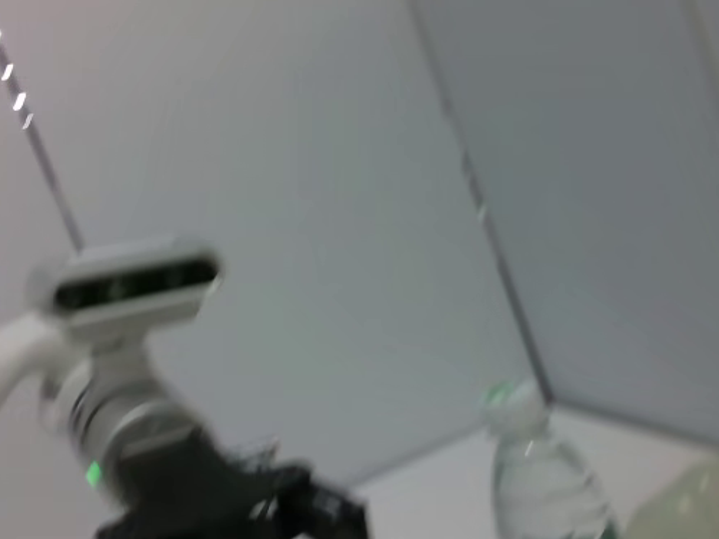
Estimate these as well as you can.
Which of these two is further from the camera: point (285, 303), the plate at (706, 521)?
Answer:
It would be point (285, 303).
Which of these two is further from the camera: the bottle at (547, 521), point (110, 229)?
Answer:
It would be point (110, 229).
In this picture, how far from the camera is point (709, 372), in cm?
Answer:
Around 69.1 centimetres.
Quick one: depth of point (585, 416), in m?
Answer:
Close to 0.888 metres.
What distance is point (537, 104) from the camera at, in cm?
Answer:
Roughly 77.4 centimetres from the viewpoint.
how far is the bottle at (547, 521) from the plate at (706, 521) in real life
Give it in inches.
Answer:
Straight line: 7.0 inches.
